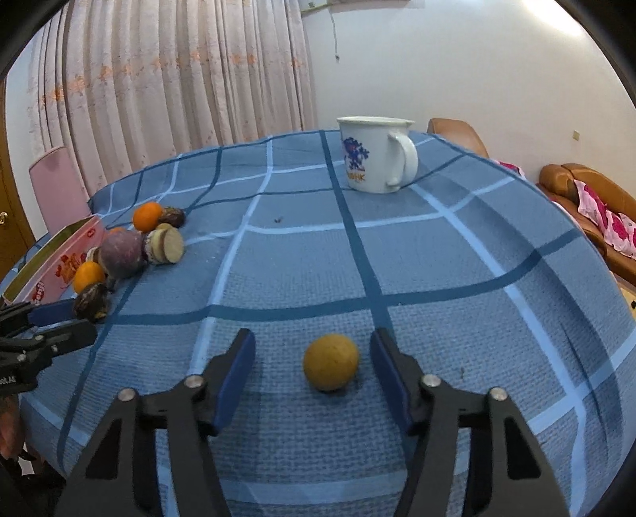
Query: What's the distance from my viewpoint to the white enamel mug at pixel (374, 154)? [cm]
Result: Approximately 25.8 cm.
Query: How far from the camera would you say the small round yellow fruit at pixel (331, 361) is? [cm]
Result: The camera is 9.8 cm from the small round yellow fruit at pixel (331, 361).
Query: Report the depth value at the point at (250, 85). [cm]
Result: Maybe 141.3 cm.
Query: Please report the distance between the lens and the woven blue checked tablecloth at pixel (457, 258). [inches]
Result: That's 6.5 in.
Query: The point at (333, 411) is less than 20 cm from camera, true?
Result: yep
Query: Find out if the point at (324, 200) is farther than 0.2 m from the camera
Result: yep
